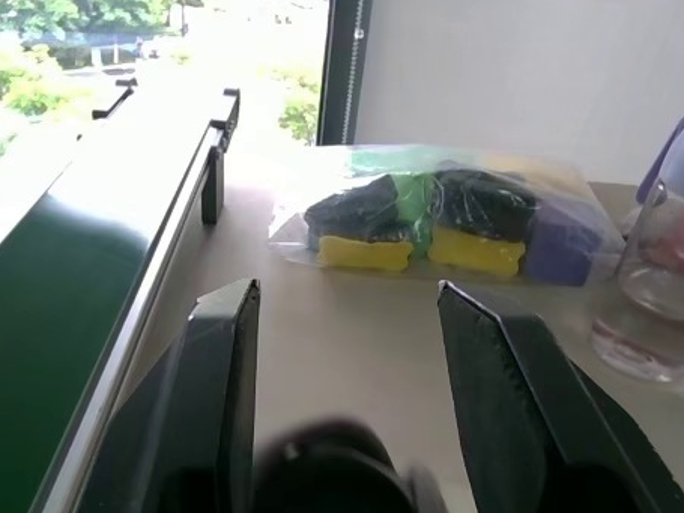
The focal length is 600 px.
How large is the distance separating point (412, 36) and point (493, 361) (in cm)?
73.5

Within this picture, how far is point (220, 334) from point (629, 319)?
1.168 ft

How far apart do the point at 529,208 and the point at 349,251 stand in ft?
0.429

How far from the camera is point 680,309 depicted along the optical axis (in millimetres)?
358

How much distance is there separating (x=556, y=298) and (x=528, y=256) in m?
0.037

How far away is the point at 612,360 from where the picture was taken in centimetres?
38.6

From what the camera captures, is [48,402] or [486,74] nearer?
[48,402]

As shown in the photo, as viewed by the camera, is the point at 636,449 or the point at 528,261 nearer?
the point at 636,449

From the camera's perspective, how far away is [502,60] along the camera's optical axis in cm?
73.5

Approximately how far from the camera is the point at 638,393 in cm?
36.7

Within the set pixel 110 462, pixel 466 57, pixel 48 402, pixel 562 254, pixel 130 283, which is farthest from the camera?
pixel 466 57

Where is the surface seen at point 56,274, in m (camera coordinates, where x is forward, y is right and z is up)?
(0.273, -0.137, -0.009)

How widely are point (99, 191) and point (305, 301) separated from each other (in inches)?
5.96

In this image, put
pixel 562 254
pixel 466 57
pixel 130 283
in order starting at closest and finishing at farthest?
pixel 130 283 → pixel 562 254 → pixel 466 57

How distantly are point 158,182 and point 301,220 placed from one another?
0.375 feet

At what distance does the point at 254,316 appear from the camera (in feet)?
0.310

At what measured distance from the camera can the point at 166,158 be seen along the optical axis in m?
0.396

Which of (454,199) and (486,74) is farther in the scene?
(486,74)

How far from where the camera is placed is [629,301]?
36.9 centimetres

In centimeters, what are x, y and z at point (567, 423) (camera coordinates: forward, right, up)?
(6.6, 2.5, -1.8)

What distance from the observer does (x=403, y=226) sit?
43.3cm

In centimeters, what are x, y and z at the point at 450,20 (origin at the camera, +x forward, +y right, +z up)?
(73.1, 13.0, 28.6)

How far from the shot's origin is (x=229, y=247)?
0.451 meters
